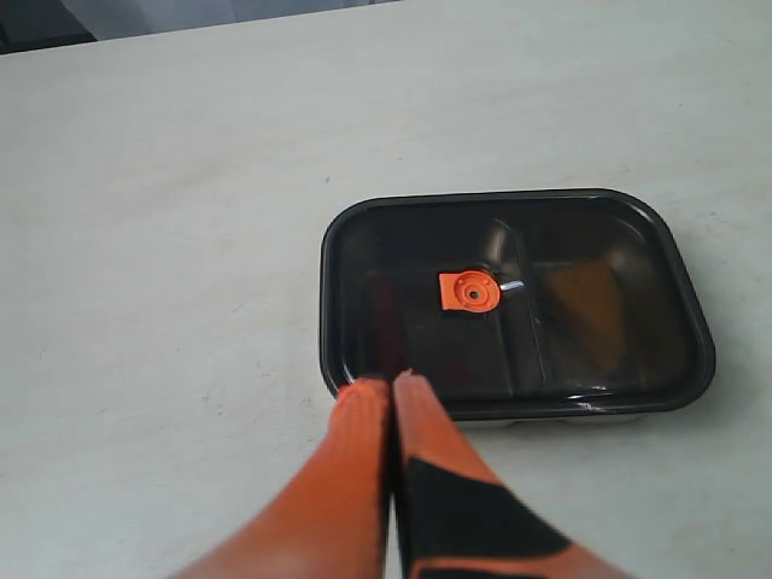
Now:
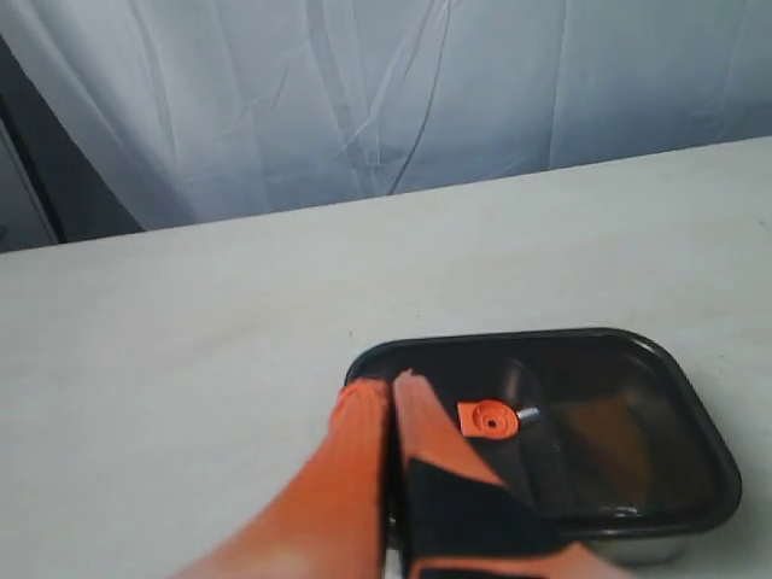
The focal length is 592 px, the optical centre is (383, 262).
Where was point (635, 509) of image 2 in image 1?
[608, 387]
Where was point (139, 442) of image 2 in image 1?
[107, 293]
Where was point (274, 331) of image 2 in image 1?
[244, 174]
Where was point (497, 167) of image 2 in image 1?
out of view
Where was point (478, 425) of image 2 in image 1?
[459, 297]
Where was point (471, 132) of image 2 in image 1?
out of view
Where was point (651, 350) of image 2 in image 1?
[646, 216]
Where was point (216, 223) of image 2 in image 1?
[170, 37]
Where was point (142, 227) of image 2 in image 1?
[92, 33]
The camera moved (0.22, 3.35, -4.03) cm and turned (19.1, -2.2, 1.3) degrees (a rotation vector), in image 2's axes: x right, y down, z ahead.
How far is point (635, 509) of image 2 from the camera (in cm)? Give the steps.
In image 1: (608, 387)
Lens distortion: small
Corrected for the turn = (608, 387) rotated by (-19.1, 2.2, -1.3) degrees = (674, 616)
Disparity in y = 616 − 509 = 107 px
Pixels from centre = 616 − 262 = 354 px
Depth = (focal length × move down − pixels from centre × move ahead) ÷ disparity = (592 × 3.35 − 354 × (-4.03)) ÷ 107 = (1983.2 − (-1426.62)) ÷ 107 = 3409.82 ÷ 107 = 31.9 cm
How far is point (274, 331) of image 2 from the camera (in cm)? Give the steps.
In image 1: (244, 174)
Lens distortion: small
Corrected for the turn = (244, 174) rotated by (-19.1, 2.2, -1.3) degrees = (267, 376)
Disparity in y = 376 − 331 = 45 px
Pixels from centre = 376 − 262 = 114 px
Depth = (focal length × move down − pixels from centre × move ahead) ÷ disparity = (592 × 3.35 − 114 × (-4.03)) ÷ 45 = (1983.2 − (-459.42)) ÷ 45 = 2442.62 ÷ 45 = 54.3 cm
